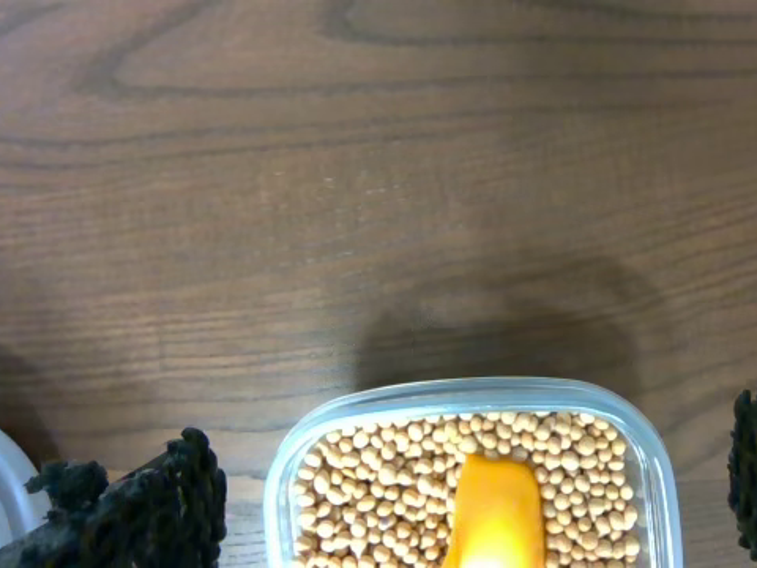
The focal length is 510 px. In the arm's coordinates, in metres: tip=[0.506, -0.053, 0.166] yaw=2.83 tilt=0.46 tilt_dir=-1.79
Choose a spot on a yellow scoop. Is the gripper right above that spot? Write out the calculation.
Yellow scoop: pixel (499, 518)
Spot straight below the gripper: (471, 377)
Offset right in the image ≈ 0.011 m
Offset up in the image ≈ -0.051 m
Image right, in the arm's axes = (cos(yaw), sin(yaw)) = (cos(2.83), sin(2.83)) = (-0.952, 0.307)
Image up, in the arm's axes = (-sin(yaw), cos(yaw)) = (-0.307, -0.952)
Move = offset right · image right + offset up · image up = 0.011 · (-0.952, 0.307) + (-0.051) · (-0.307, -0.952) = (0.005, 0.052) m
Target = tip + move = (0.506, -0.053) + (0.005, 0.052) = (0.511, -0.001) m
Distance to move = √(0.005² + 0.052²) = 0.052 m
Lined up (within 0.02 m)? 0.052 ≥ 0.02, so no
